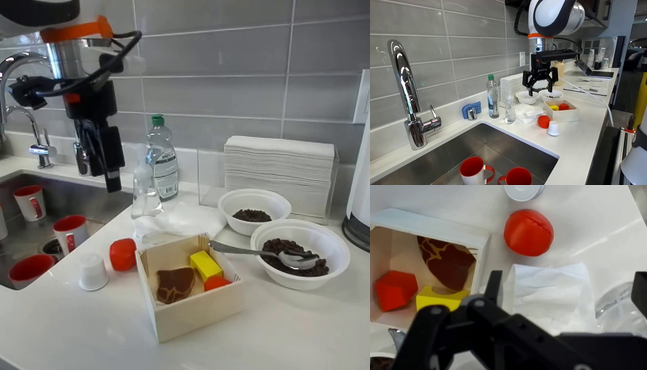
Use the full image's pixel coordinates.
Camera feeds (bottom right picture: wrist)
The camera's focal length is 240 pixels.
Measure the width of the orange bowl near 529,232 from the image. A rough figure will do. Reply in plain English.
Close to 57 mm.
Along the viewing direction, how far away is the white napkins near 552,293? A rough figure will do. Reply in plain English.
It's roughly 279 mm from the lens.
